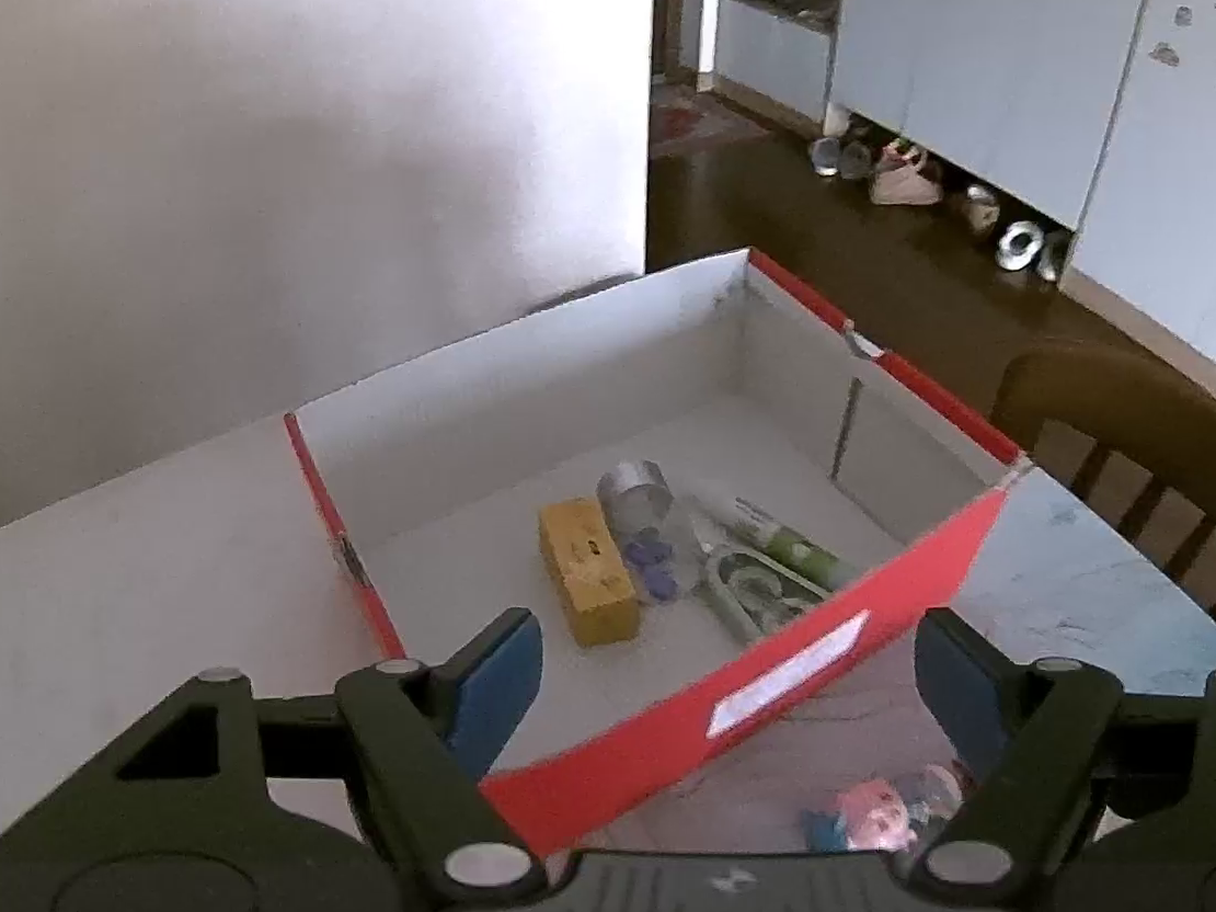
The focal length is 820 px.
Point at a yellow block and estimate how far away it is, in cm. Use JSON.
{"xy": [576, 545], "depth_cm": 40.4}
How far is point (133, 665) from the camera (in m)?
0.349
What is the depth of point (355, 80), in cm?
97.3
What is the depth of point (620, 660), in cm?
39.2
